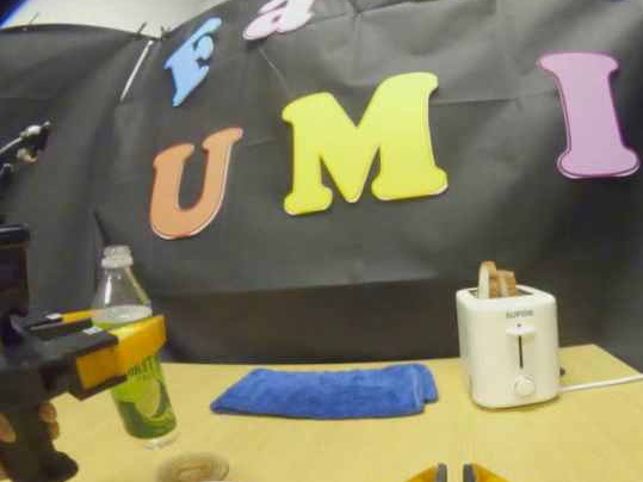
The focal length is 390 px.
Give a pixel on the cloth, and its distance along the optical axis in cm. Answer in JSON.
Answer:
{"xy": [328, 390], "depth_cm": 60.2}

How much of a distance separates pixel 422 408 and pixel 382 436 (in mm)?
96

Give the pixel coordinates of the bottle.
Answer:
[146, 403]

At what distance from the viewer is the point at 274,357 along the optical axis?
0.91 meters

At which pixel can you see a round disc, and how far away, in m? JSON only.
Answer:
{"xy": [191, 473], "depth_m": 0.369}

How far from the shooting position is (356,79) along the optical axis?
2.841 ft

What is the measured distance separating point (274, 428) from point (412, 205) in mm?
529

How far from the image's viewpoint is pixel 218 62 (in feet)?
3.67

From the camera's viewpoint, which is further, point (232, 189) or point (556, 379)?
point (232, 189)

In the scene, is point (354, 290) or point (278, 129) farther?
point (278, 129)

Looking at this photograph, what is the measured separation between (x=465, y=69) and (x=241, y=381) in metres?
0.84

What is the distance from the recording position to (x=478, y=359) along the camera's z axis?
0.46 m

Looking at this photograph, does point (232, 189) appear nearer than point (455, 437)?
No

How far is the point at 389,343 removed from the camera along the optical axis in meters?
0.79

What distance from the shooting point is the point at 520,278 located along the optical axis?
66.9 centimetres

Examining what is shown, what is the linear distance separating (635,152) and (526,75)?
28.0 cm

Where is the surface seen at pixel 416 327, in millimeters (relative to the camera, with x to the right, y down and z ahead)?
(192, 197, 762)

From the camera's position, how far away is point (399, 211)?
78.4 cm

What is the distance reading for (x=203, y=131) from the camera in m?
1.08

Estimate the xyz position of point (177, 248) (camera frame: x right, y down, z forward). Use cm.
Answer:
(-40.9, 0.3, 105.6)
